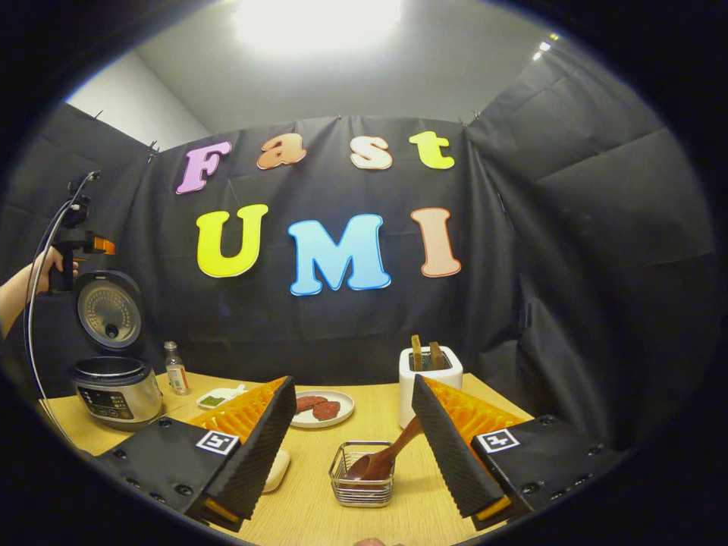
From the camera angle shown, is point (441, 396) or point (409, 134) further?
point (409, 134)

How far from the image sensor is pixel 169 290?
29.86 inches

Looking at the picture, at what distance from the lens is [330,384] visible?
768 millimetres

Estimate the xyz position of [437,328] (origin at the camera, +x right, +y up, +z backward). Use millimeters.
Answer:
(271, -229, -833)

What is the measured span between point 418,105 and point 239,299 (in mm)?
2180

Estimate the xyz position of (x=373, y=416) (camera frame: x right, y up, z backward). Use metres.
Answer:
(0.027, -0.391, -0.488)

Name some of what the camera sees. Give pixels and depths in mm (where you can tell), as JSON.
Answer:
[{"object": "wooden desk", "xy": [391, 428], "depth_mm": 424}, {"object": "small wire basket", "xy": [363, 486]}, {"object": "little bottle", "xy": [174, 368], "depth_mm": 505}, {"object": "wooden spoon", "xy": [382, 459]}, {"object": "white chopstick holder", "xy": [409, 396]}, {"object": "rice cooker", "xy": [113, 391]}]

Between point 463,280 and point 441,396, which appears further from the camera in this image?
point 463,280

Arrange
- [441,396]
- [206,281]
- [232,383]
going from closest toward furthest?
1. [441,396]
2. [232,383]
3. [206,281]

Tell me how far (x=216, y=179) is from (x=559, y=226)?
1401 millimetres

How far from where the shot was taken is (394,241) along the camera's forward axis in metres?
0.888

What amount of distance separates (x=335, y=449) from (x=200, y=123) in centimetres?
300.4

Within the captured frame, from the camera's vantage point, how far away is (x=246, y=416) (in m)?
0.083

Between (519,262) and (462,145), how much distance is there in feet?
2.446

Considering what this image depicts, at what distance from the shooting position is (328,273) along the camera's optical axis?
83.9cm

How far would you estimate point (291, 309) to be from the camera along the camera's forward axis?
2.656ft

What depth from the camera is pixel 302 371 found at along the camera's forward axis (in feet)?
2.533

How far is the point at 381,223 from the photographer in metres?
0.901
